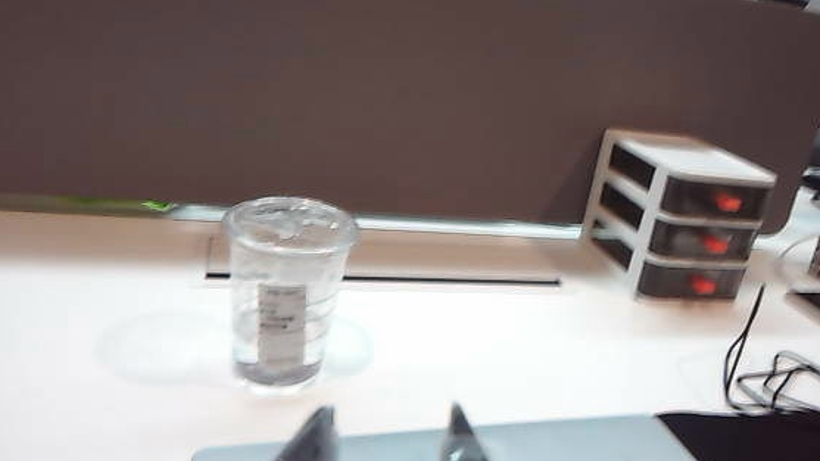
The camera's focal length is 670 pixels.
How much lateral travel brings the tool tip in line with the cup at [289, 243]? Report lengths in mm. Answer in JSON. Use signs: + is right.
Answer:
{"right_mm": -105}
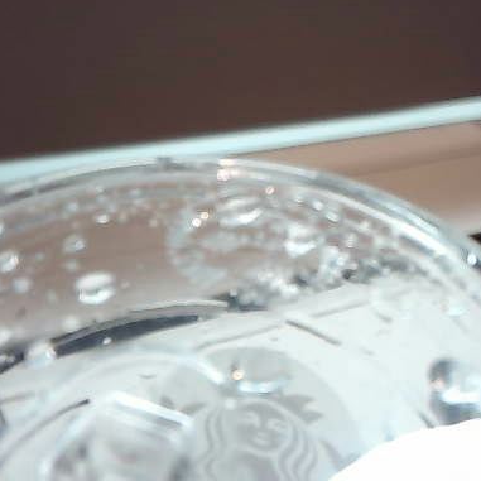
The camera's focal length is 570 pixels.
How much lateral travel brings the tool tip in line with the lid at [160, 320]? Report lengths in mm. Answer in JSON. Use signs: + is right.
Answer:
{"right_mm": -38}
